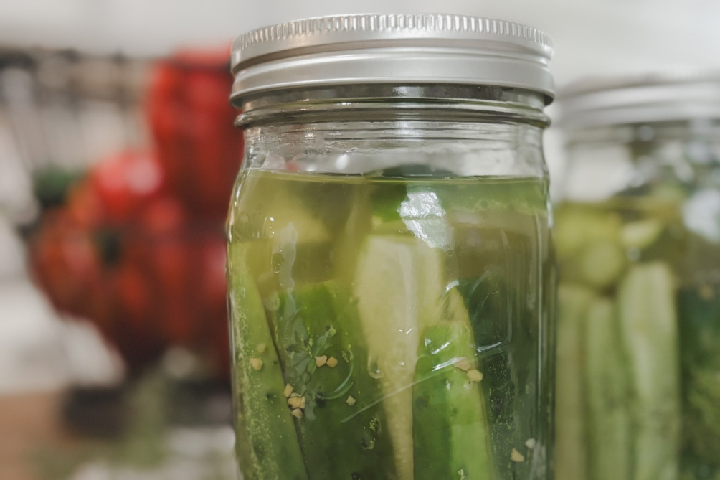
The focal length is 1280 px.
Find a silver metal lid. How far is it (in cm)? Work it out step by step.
Position in the image: (391, 53)
Endpoints: (231, 55), (551, 50)
Size in the image = √((551 - 231)² + (55 - 50)²) = 320 px
Actual size ≈ 8.2 cm
Distance = focal length · actual size / size in the image = 1280 · 8.2 / 320 = 32.8 cm
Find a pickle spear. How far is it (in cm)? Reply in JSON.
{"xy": [279, 476], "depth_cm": 35.8}
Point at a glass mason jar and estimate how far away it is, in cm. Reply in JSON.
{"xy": [394, 346], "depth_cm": 33.8}
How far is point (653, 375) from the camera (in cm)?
42.4
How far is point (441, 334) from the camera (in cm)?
33.9
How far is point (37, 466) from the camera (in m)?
0.521
